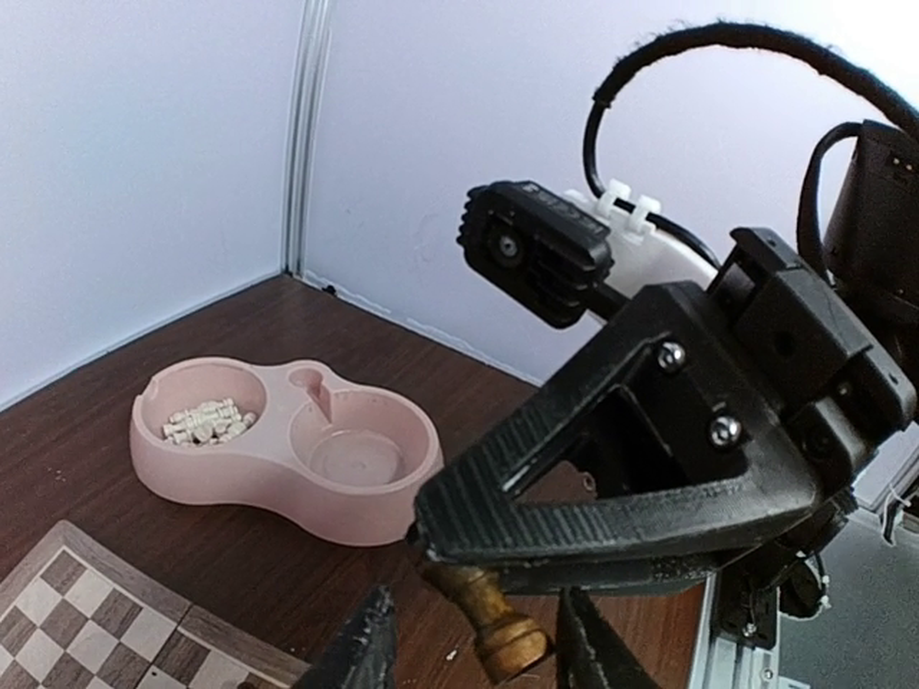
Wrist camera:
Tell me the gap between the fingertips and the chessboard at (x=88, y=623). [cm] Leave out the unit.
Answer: 31.4
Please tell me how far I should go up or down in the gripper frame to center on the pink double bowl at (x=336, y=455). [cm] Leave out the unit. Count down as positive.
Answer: 17.4
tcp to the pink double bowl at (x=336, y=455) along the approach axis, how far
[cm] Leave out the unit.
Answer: 29.4
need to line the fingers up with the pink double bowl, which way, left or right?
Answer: left
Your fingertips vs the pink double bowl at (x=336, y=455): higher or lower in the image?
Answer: lower
